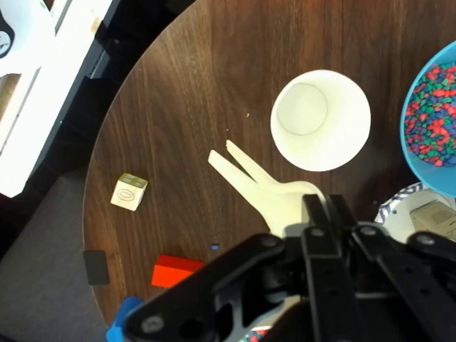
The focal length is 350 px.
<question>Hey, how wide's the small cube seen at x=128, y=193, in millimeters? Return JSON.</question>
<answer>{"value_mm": 33}</answer>
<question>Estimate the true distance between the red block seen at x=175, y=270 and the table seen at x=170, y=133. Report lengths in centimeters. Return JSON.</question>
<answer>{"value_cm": 17.4}</answer>
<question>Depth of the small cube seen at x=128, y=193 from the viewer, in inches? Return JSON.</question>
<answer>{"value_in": 16.0}</answer>
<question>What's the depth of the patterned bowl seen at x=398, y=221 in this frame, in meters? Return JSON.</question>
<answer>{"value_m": 0.458}</answer>
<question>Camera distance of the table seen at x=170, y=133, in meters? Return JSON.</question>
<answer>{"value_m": 0.417}</answer>
